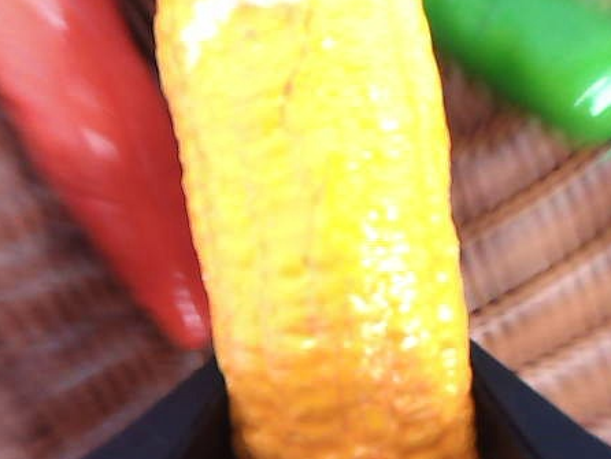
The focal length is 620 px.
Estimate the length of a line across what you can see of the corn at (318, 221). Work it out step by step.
Physical span ≈ 3.7 cm
Endpoints: (198, 245), (448, 196)
Apparent span = √((448 - 198)² + (245 - 196)²) = 255 px
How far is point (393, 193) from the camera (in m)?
0.083
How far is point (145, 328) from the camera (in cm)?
15.9
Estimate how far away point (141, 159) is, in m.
0.146
